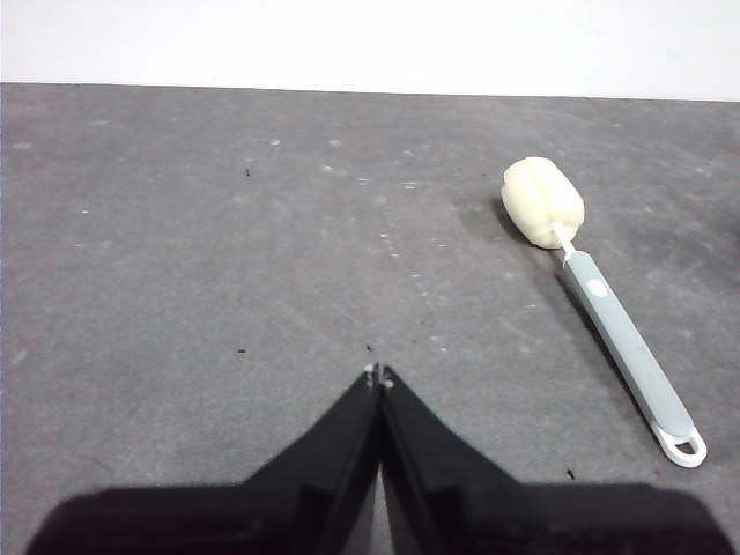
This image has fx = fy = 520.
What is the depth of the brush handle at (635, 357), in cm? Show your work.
Physical size: about 1.9 cm
Endpoints: (620, 367), (649, 350)
Size in the image = sqrt((649 - 620)^2 + (367 - 350)^2) = 34 px
Depth = focal length * physical size / size in the image = 520 * 1.9 / 34 = 29.1 cm
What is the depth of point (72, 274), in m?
0.347
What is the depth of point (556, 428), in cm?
27.2
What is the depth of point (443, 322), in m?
0.337
